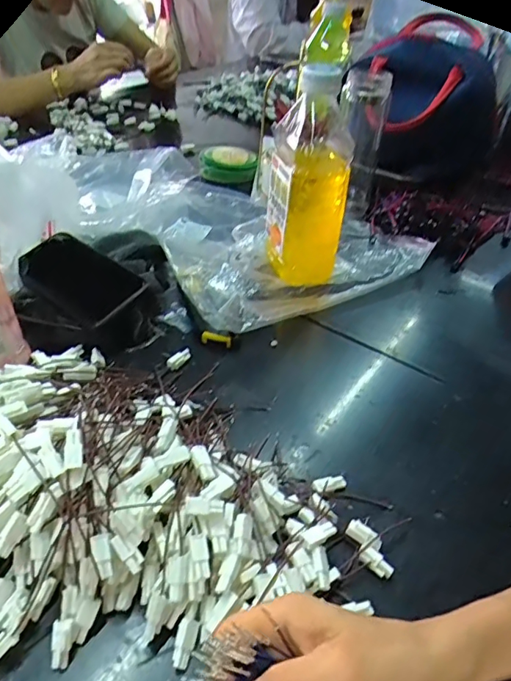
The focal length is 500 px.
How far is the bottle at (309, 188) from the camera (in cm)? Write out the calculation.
Opposite edges: (320, 64), (296, 286)
Actual span ~ 24.9 cm
Apparent span = sqrt((320 - 296)**2 + (286 - 64)**2) = 223 px
Depth = focal length * actual span / apparent span = 500 * 24.9 / 223 = 55.8 cm
